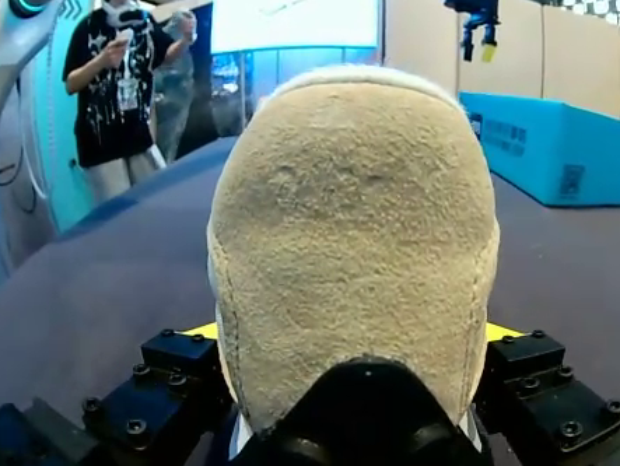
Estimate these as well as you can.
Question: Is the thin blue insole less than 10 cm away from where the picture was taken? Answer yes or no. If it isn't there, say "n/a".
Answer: n/a

Question: Where in the image do you see the box, and how far from the camera (in centimetres)? If it isn't there, say "n/a".
Answer: column 559, row 151, 26.1 cm

